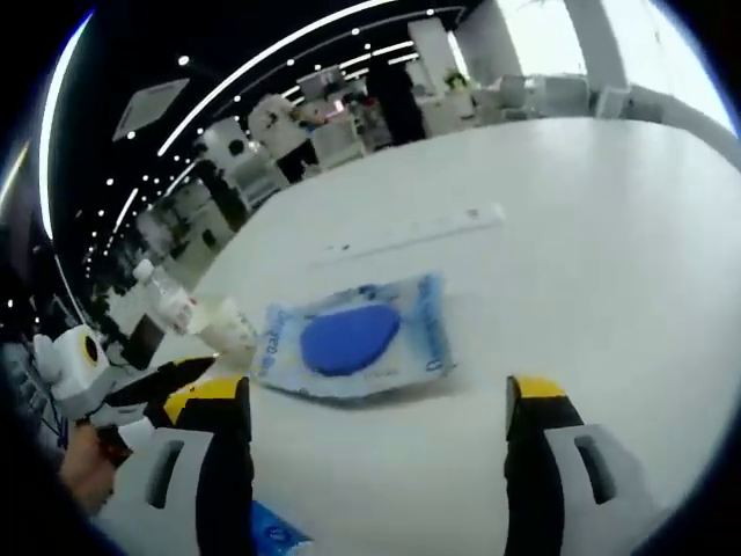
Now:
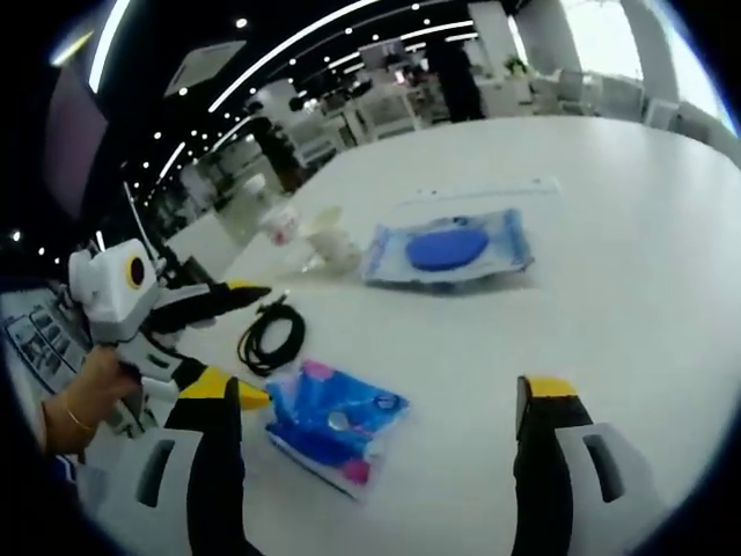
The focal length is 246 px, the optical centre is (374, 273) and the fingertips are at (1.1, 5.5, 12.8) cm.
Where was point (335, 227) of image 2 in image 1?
[218, 319]
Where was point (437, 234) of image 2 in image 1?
[338, 315]
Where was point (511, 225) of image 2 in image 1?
[427, 300]
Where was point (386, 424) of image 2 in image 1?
[289, 546]
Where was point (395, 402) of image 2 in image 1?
[286, 536]
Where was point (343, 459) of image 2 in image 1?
out of view
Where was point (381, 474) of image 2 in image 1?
out of view
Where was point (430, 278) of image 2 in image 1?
[322, 389]
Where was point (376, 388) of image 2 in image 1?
[271, 517]
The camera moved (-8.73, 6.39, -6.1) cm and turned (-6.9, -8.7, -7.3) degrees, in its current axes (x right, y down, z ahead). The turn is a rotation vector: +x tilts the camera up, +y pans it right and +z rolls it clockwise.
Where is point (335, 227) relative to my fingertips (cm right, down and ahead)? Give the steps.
In image 1: (218, 319)
Lens distortion: too large to triangulate
Estimated depth ~ 31.2 cm
Right of the camera ~ -5.2 cm
Down from the camera ~ -6.0 cm
From the fingertips = (right, down, depth) - fingertips = (-5.2, -6.0, 31.2) - (1.1, 5.5, 12.8) = (-6.3, -11.5, 18.4) cm
If I closed now, would that point be between the fingertips? no
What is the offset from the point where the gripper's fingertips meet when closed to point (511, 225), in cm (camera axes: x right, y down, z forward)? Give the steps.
In image 1: (427, 300)
Lens distortion: too large to triangulate
Estimated depth ~ 25.2 cm
Right of the camera ~ 15.9 cm
Down from the camera ~ -5.7 cm
From the fingertips = (right, down, depth) - fingertips = (15.9, -5.7, 25.2) - (1.1, 5.5, 12.8) = (14.8, -11.2, 12.4) cm
If I closed now, would that point be between the fingertips? no
